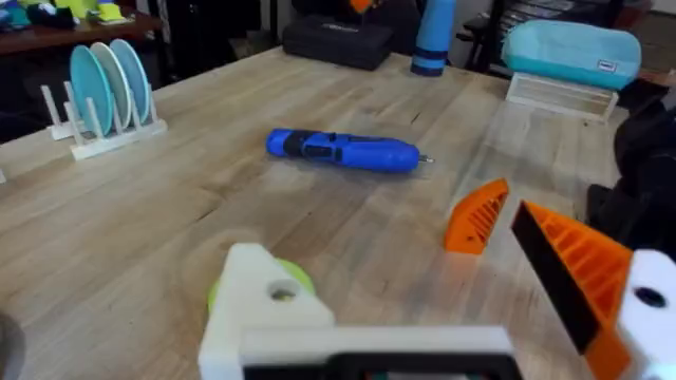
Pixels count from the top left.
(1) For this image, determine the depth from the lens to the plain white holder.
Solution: 52.1 centimeters
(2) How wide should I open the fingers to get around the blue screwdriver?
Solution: 4.3 centimeters
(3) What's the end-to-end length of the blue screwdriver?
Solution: 23.4 centimeters
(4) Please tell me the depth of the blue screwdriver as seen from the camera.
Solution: 50.0 centimeters
